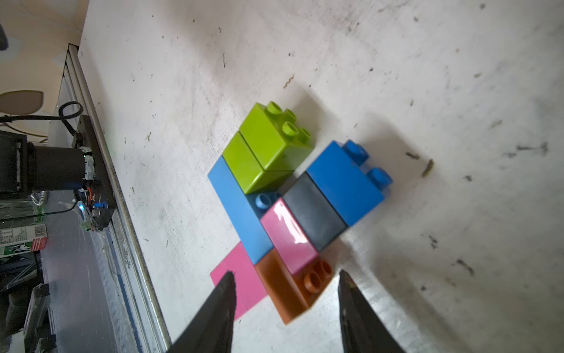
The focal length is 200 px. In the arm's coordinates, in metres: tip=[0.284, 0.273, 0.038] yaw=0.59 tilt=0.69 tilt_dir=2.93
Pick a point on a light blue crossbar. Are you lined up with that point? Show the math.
Light blue crossbar: at (241, 211)
Going straight down, the gripper lands at: (290, 283)
Error right in the picture ~ -0.033 m
Error up in the picture ~ 0.029 m
Picture right, in the arm's axes = (cos(yaw), sin(yaw)) = (cos(0.59), sin(0.59)) = (0.831, 0.556)
Picture up, in the arm's axes = (-sin(yaw), cos(yaw)) = (-0.556, 0.831)
Move = error right * picture right + error up * picture up = -0.033 * (0.831, 0.556) + 0.029 * (-0.556, 0.831) = (-0.044, 0.006) m
Target = tip + move = (0.284, 0.273) + (-0.044, 0.006) = (0.240, 0.279) m
Distance to move = sqrt((-0.044)**2 + 0.006**2) = 0.044 m
Lined up (within 0.02 m)? 0.044 >= 0.02, so no
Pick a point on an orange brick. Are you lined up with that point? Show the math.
Orange brick: at (290, 293)
Going straight down, the gripper lands at: (290, 283)
Error right in the picture ~ 0.000 m
Error up in the picture ~ -0.005 m
Picture right, in the arm's axes = (cos(yaw), sin(yaw)) = (cos(0.59), sin(0.59)) = (0.831, 0.556)
Picture up, in the arm's axes = (-sin(yaw), cos(yaw)) = (-0.556, 0.831)
Move = error right * picture right + error up * picture up = 0.000 * (0.831, 0.556) + (-0.005) * (-0.556, 0.831) = (0.003, -0.004) m
Target = tip + move = (0.284, 0.273) + (0.003, -0.004) = (0.287, 0.269) m
Distance to move = sqrt(0.003**2 + (-0.004)**2) = 0.005 m
Lined up (within 0.02 m)? 0.005 < 0.02, so yes
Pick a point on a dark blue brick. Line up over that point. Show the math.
Dark blue brick: at (341, 183)
Going straight down, the gripper lands at: (290, 283)
Error right in the picture ~ 0.025 m
Error up in the picture ~ 0.046 m
Picture right, in the arm's axes = (cos(yaw), sin(yaw)) = (cos(0.59), sin(0.59)) = (0.831, 0.556)
Picture up, in the arm's axes = (-sin(yaw), cos(yaw)) = (-0.556, 0.831)
Move = error right * picture right + error up * picture up = 0.025 * (0.831, 0.556) + 0.046 * (-0.556, 0.831) = (-0.005, 0.052) m
Target = tip + move = (0.284, 0.273) + (-0.005, 0.052) = (0.279, 0.325) m
Distance to move = sqrt((-0.005)**2 + 0.052**2) = 0.052 m
Already lined up (within 0.02 m)? 0.052 >= 0.02, so no
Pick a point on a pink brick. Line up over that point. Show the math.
Pink brick: at (287, 236)
Going straight down, the gripper lands at: (290, 283)
Error right in the picture ~ -0.002 m
Error up in the picture ~ 0.021 m
Picture right, in the arm's axes = (cos(yaw), sin(yaw)) = (cos(0.59), sin(0.59)) = (0.831, 0.556)
Picture up, in the arm's axes = (-sin(yaw), cos(yaw)) = (-0.556, 0.831)
Move = error right * picture right + error up * picture up = -0.002 * (0.831, 0.556) + 0.021 * (-0.556, 0.831) = (-0.013, 0.016) m
Target = tip + move = (0.284, 0.273) + (-0.013, 0.016) = (0.271, 0.289) m
Distance to move = sqrt((-0.013)**2 + 0.016**2) = 0.021 m
Already lined up (within 0.02 m)? 0.021 >= 0.02, so no
